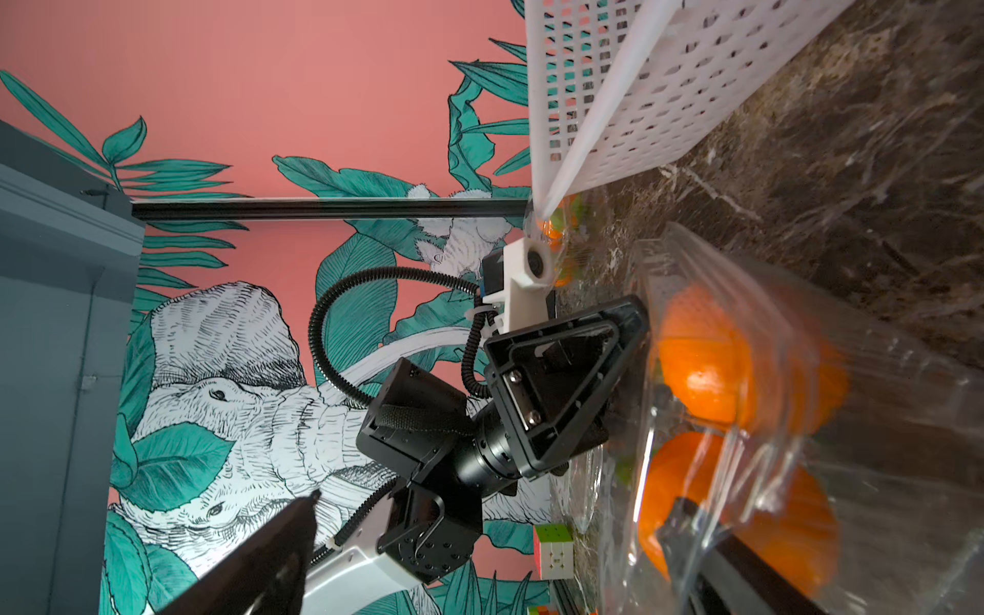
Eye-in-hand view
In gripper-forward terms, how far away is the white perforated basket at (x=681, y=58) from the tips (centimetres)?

About 10.0 centimetres.

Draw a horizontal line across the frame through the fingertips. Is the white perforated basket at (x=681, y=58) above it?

Yes.

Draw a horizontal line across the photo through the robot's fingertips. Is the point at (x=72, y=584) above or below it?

Below.

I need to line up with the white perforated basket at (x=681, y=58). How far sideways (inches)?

Right 2.9 inches.

